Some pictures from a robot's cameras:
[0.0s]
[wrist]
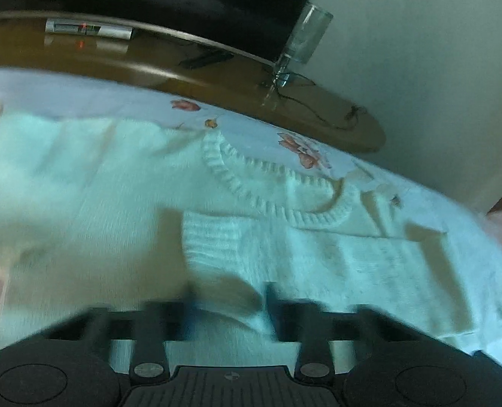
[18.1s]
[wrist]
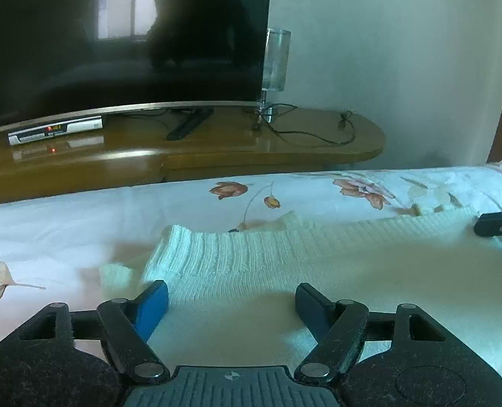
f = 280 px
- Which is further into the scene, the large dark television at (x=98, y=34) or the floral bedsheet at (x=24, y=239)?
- That's the large dark television.
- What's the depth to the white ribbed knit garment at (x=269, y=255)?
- Estimated at 0.178 m.
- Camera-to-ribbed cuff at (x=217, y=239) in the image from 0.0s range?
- The ribbed cuff at (x=217, y=239) in the image from 0.0s sits about 0.172 m away.
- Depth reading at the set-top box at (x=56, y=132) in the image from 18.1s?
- About 0.560 m.
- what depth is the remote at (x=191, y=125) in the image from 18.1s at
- 0.632 m, roughly.
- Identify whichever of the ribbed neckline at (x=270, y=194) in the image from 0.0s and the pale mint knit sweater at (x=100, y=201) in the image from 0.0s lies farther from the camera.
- That would be the ribbed neckline.
